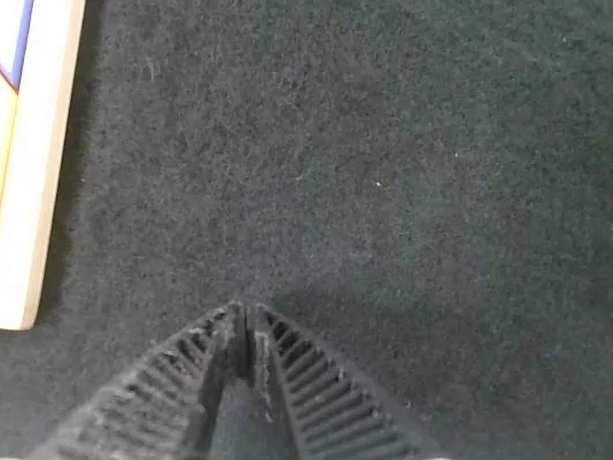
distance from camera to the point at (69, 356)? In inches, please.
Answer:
Estimated at 5.2 in.
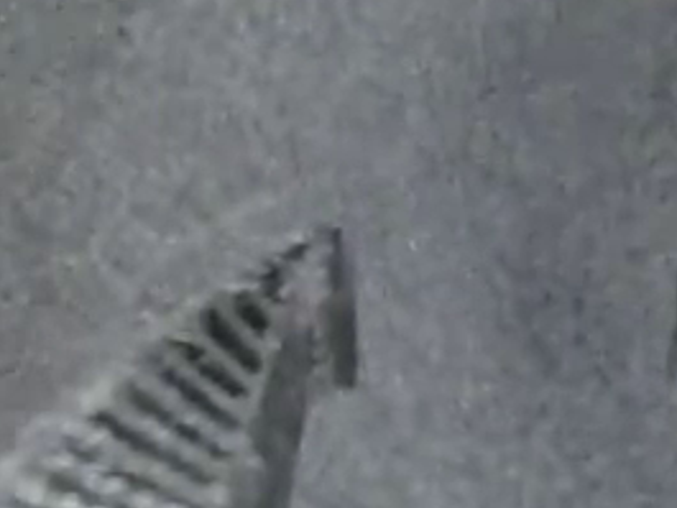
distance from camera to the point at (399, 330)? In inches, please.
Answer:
Estimated at 6.1 in.
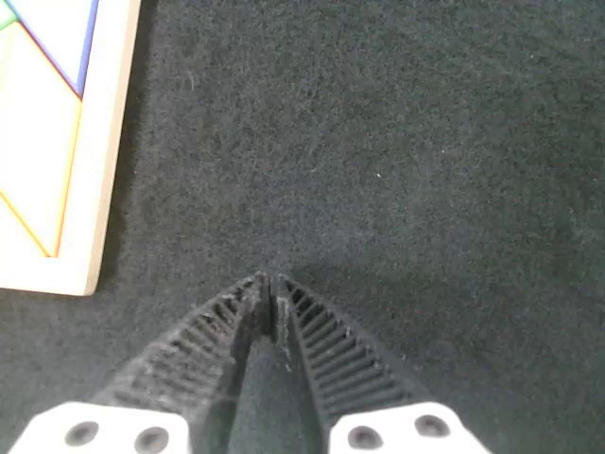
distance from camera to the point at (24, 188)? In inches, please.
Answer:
Estimated at 5.5 in.
